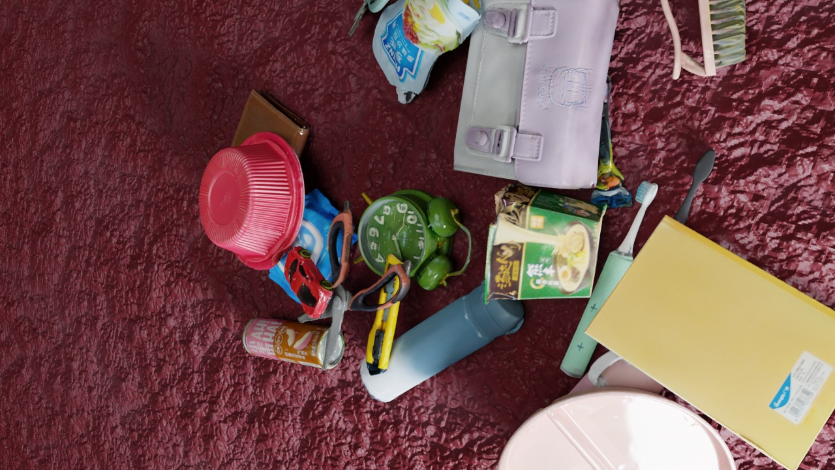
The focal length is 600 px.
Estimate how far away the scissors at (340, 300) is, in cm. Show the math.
Edge pixels: (323, 351), (411, 264)
True size across the line of sight ≈ 15.3 cm
Apparent size = sqrt((411 - 323)^2 + (351 - 264)^2) = 124 px
Distance from the camera = focal length * true size / apparent size = 600 * 15.3 / 124 = 74.0 cm
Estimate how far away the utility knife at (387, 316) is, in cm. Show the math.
Edge pixels: (397, 257), (373, 375)
True size across the line of sight ≈ 14.3 cm
Apparent size = sqrt((397 - 373)^2 + (375 - 257)^2) = 120 px
Distance from the camera = focal length * true size / apparent size = 600 * 14.3 / 120 = 71.5 cm
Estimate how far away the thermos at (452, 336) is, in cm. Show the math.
Edge pixels: (364, 386), (520, 301)
True size across the line of sight ≈ 21.5 cm
Apparent size = sqrt((520 - 364)^2 + (386 - 301)^2) = 178 px
Distance from the camera = focal length * true size / apparent size = 600 * 21.5 / 178 = 72.5 cm
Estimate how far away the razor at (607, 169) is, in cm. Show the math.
Edge pixels: (609, 76), (608, 208)
True size across the line of sight ≈ 13.7 cm
Apparent size = sqrt((609 - 608)^2 + (208 - 76)^2) = 132 px
Distance from the camera = focal length * true size / apparent size = 600 * 13.7 / 132 = 62.3 cm
